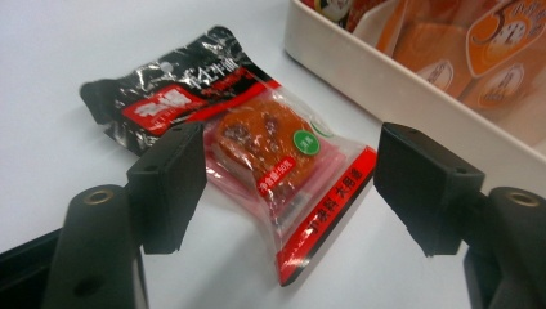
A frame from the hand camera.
<question>From the pack @ x=258, y=151, how far is pixel x=106, y=178?</question>
<answer>8.2 centimetres</answer>
<question>How much distance separates the camera from the pack @ x=258, y=151?</question>
<answer>15.0 centimetres</answer>
<question>What's the depth of pixel x=361, y=193 in this frame?</question>
<answer>17.6 centimetres</answer>
<question>From this vantage point, how far off is pixel x=106, y=178?</question>
<answer>14.8 centimetres</answer>
<question>Tell me the distance from the viewpoint to pixel x=164, y=125.</question>
<answer>15.3 centimetres</answer>
<question>What's the camera depth reading for pixel x=352, y=295?</question>
<answer>14.0 centimetres</answer>
